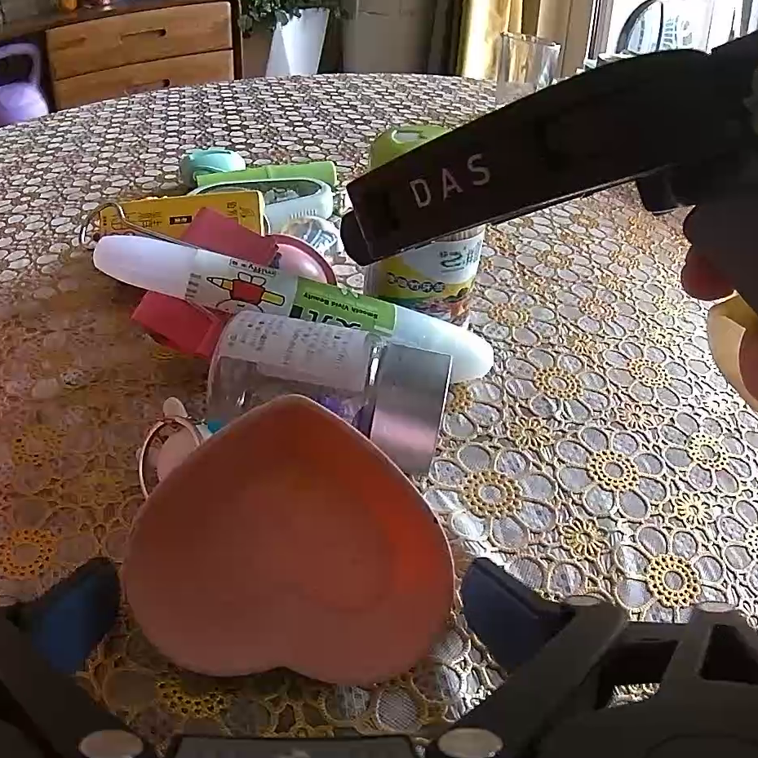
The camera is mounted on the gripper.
Guess how far the pink heart-shaped dish at (286, 547) is from the lens.
About 124 mm.
Is the pink heart-shaped dish at (286, 547)'s width under 80 mm? (Y/N)
Y.
Distance from the pink heart-shaped dish at (286, 547) to the silver lid at (413, 379)?
About 64 mm.
Please report the distance between the lens and the silver lid at (413, 379).
About 163 mm.
